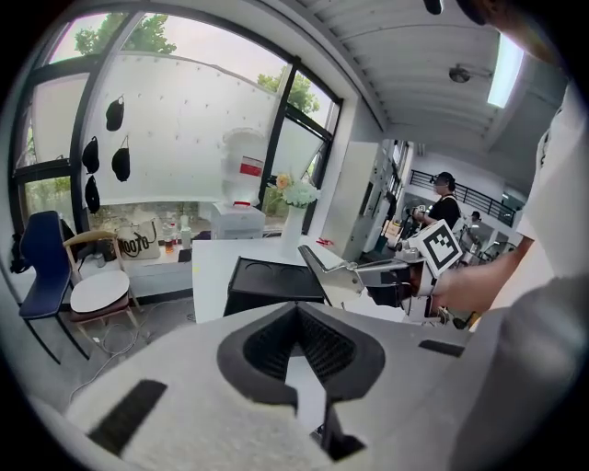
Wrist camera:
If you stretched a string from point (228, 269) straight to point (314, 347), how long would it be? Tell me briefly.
Looks like 44.5 centimetres.
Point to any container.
(276, 281)
